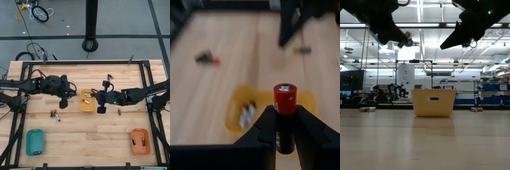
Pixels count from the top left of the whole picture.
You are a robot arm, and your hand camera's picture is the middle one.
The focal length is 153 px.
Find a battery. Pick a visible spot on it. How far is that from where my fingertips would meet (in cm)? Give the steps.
Where the fingertips would meet: at (284, 113), depth ≈ 11.0 cm
Battery: at (285, 100), depth ≈ 9.0 cm
Forward = object depth - fingertip depth = 9.0 - 11.0 = -2.0 cm
Right of the fingertips ≈ -0.1 cm
Down from the fingertips ≈ -1.1 cm
Distance = √(forward² + right² + down²) = √((-2.0)² + (-0.1)² + (-1.1)²) = 2.3 cm
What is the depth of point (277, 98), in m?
0.09
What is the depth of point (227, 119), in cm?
26.1
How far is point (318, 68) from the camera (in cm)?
39.3
